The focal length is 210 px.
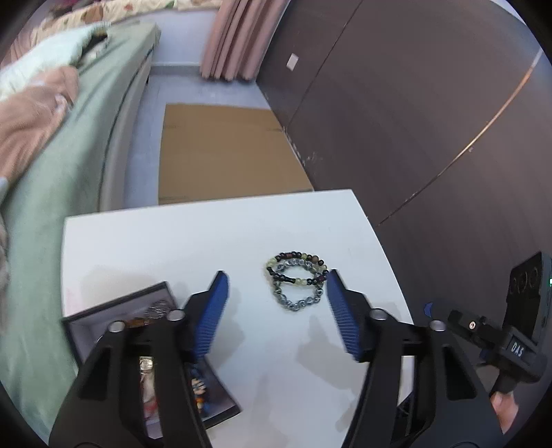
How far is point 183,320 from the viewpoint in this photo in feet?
0.236

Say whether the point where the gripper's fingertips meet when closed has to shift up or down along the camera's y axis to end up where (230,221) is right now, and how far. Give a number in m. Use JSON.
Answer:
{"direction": "up", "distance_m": 0.034}

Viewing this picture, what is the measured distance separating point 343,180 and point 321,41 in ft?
2.484

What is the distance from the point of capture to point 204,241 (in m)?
0.227

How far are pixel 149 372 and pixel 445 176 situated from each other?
29.19 inches

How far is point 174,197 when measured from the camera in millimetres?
734

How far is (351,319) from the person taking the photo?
0.254 feet

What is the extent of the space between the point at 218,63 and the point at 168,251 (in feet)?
4.793

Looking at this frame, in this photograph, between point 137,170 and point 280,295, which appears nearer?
point 280,295

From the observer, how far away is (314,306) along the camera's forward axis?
0.235 m

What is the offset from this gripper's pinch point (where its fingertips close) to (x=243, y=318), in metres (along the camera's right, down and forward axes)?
(-0.033, 0.065, 0.070)

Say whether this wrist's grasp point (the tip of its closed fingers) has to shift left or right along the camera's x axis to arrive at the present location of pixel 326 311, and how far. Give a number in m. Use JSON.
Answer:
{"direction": "right", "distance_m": 0.061}

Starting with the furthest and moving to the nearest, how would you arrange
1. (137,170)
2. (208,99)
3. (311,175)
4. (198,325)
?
(208,99) > (311,175) > (137,170) > (198,325)

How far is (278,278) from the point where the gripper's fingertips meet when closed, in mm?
100

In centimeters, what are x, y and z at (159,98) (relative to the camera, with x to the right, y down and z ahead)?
(-71.5, -75.6, 99.7)

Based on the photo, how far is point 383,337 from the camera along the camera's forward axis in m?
0.061

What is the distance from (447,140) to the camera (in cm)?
43.5

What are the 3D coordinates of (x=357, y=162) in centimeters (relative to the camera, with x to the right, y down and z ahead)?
(31.8, -23.1, 76.8)

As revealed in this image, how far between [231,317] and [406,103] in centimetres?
76.0

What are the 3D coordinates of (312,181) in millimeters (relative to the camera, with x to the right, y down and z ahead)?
(179, -198, 1029)

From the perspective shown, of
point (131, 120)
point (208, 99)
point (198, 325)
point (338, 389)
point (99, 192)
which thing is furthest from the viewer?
point (208, 99)

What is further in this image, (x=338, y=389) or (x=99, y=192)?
(x=99, y=192)

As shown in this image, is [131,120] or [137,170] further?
[137,170]

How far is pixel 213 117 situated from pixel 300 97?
0.492 metres

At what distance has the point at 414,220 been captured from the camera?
58.0 cm

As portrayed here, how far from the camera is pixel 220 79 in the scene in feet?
4.369

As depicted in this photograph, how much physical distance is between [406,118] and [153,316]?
79.0 centimetres
